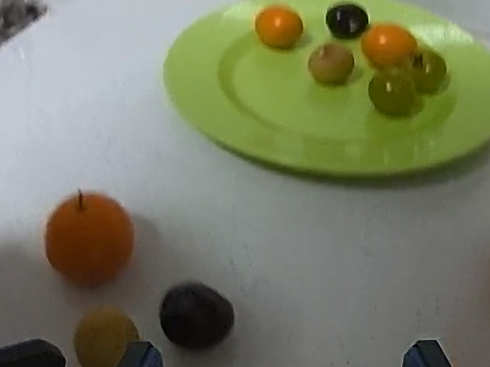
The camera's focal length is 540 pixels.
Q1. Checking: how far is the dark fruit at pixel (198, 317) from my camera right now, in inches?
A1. 7.6 in

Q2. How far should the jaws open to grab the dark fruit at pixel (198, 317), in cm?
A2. 2.8 cm

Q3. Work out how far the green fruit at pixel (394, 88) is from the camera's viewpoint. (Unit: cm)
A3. 29.8 cm

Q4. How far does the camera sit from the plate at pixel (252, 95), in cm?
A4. 32.2 cm

